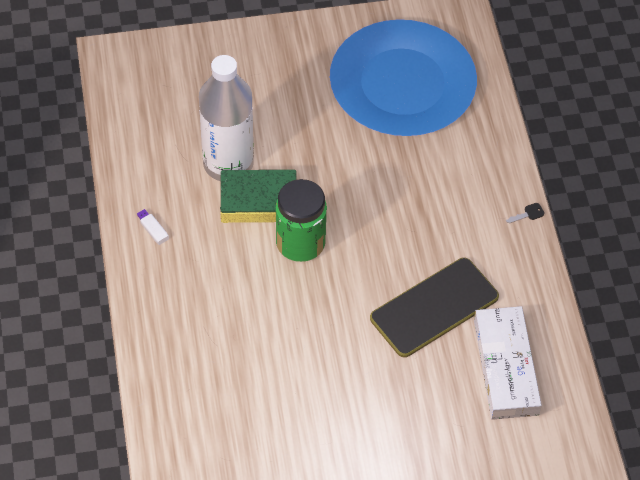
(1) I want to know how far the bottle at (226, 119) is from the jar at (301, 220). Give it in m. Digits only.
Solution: 0.16
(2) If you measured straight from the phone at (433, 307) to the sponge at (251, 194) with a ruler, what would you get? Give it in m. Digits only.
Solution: 0.27
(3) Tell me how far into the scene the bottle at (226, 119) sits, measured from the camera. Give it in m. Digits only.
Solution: 2.10
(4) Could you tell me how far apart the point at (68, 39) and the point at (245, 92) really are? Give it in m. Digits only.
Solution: 1.39
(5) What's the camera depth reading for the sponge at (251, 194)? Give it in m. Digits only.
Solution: 2.17
